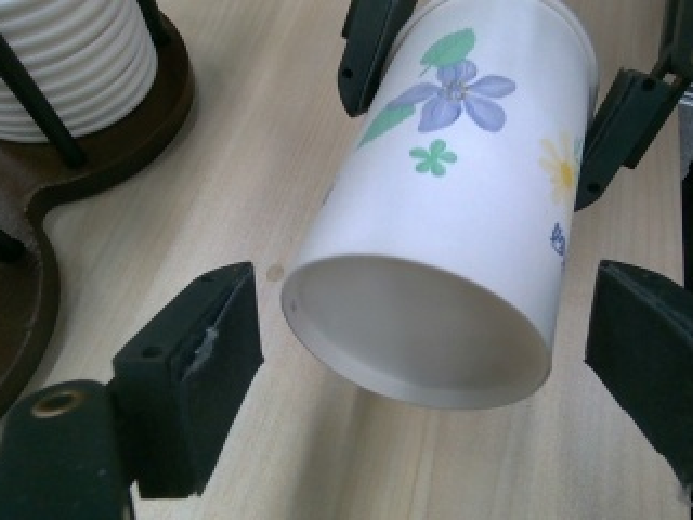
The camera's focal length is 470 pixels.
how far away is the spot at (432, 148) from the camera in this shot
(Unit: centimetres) Somewhere near 8.5cm.
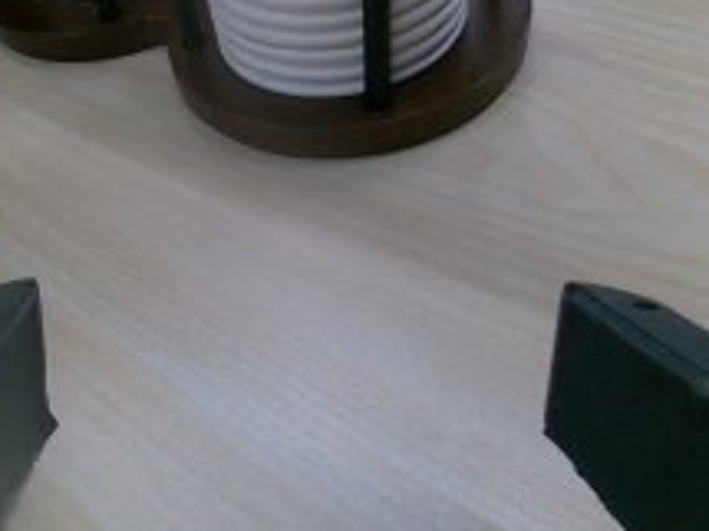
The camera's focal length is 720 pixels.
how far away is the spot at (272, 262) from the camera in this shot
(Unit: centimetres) Somewhere near 17.6cm.
